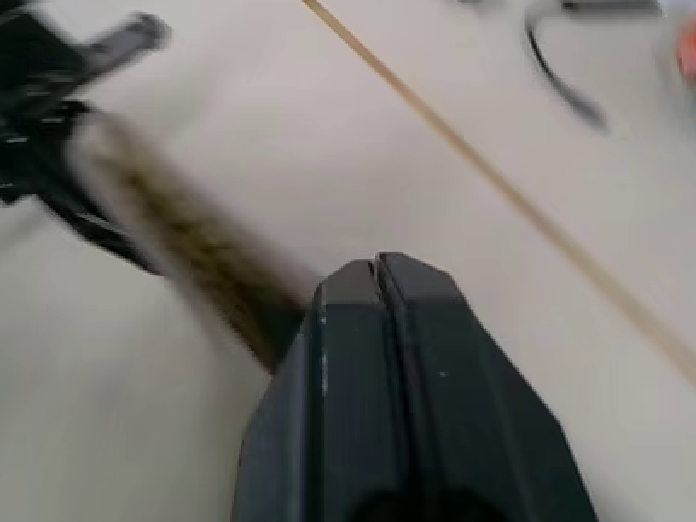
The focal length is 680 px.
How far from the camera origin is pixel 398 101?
0.425 m

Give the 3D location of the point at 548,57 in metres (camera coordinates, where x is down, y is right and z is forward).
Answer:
(-0.154, 0.151, 0.502)

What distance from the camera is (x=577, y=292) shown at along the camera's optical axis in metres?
0.321

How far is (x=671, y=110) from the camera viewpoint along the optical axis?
1.542 ft

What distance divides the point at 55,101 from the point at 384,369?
0.189 m

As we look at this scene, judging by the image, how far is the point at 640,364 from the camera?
0.290 meters

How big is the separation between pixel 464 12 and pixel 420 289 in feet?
1.675

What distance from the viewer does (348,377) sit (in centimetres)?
6.7

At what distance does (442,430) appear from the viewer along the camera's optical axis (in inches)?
2.46

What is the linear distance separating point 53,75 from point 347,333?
18.7 centimetres

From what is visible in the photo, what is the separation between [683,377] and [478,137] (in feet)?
0.606

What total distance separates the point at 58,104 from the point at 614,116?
0.363 meters

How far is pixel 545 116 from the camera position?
438 millimetres

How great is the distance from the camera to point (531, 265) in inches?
12.99

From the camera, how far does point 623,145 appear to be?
42.6 centimetres

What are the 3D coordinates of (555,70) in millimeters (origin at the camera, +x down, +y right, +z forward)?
(-139, 151, 487)

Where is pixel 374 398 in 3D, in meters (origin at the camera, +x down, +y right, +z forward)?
(0.013, 0.002, 0.065)

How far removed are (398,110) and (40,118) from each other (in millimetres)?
246
